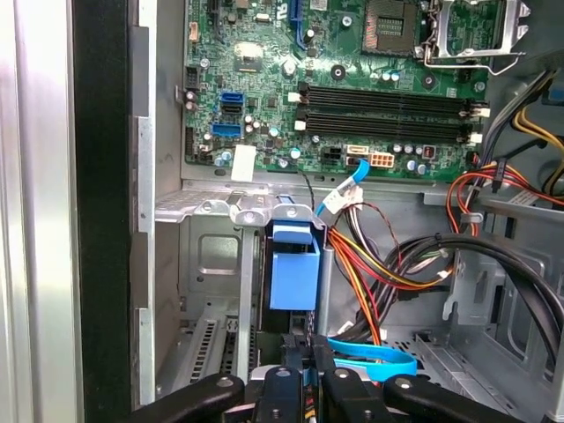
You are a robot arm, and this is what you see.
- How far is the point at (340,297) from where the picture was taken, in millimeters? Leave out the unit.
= 318
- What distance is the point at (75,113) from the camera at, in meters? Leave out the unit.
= 0.123
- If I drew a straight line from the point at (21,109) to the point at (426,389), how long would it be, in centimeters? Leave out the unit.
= 15.8
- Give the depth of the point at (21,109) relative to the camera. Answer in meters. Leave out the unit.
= 0.119
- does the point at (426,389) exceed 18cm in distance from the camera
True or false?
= false
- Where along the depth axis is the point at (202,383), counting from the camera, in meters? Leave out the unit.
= 0.101
